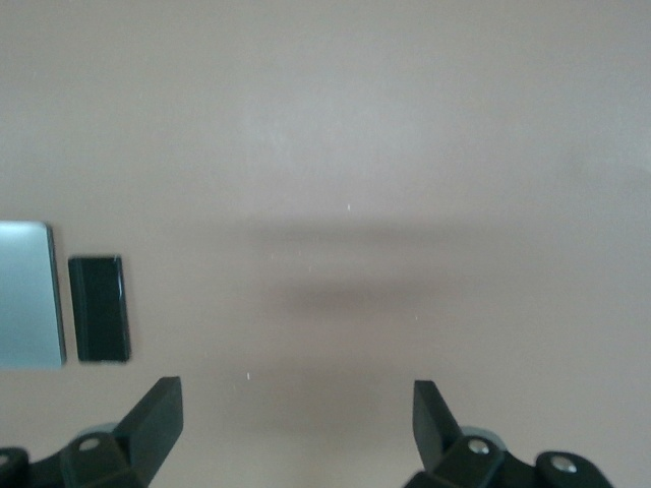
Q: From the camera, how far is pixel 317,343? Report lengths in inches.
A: 22.2 inches
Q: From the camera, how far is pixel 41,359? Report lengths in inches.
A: 22.4 inches
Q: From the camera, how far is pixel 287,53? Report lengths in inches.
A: 19.7 inches
